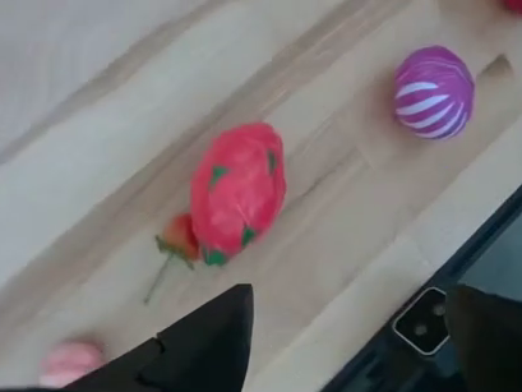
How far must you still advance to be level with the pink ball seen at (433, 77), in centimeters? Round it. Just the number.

15

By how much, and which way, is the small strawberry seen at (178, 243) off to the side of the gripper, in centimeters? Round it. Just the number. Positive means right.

-8

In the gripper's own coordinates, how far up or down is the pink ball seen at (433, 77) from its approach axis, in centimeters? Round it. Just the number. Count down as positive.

-6

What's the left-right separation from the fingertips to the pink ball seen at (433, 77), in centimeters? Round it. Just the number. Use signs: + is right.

5

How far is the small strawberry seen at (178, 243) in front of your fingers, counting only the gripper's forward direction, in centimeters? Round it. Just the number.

11

